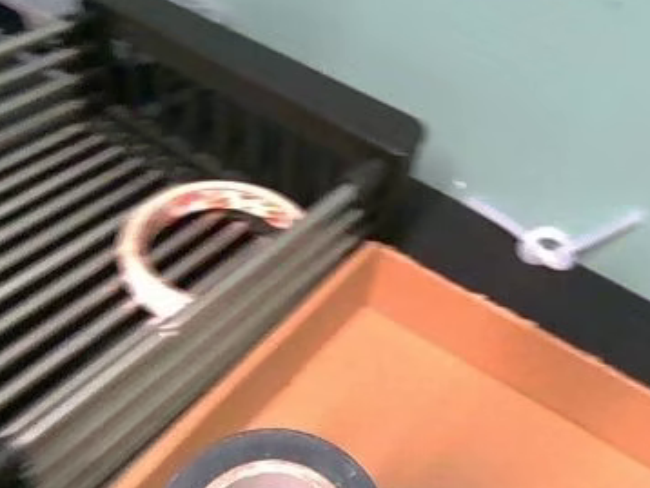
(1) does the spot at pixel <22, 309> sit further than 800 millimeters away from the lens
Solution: no
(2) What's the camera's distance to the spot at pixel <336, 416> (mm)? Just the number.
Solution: 309
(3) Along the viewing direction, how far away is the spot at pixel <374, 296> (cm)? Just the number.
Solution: 35.5
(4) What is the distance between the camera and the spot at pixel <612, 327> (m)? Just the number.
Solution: 0.368
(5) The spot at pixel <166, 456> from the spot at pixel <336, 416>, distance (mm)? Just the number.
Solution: 88
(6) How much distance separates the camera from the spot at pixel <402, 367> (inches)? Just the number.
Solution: 13.1
